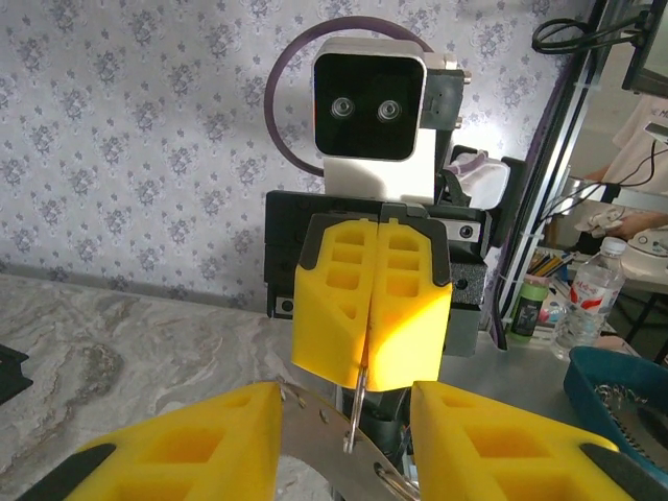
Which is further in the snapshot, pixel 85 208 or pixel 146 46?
pixel 85 208

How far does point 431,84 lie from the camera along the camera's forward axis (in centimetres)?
15.6

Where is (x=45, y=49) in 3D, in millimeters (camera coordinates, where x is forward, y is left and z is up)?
(626, 454, 312)

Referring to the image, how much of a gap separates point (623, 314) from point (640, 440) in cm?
174.5

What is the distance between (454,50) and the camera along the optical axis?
2.031 ft

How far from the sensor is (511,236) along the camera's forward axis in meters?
0.72

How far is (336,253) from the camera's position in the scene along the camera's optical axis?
0.464ft

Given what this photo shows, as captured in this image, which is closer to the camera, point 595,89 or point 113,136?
point 595,89

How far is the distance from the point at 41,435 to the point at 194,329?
24.2cm

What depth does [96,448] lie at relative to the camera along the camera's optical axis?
0.06 meters

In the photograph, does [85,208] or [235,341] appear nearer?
[235,341]

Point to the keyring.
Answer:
(355,412)

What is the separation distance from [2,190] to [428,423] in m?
0.90

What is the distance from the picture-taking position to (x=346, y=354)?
11.3 centimetres

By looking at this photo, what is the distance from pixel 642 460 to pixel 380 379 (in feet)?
1.69

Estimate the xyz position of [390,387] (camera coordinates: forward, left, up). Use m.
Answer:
(0.117, -0.015, -0.039)

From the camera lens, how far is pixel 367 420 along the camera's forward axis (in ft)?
1.42

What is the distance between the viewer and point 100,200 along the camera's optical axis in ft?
2.37
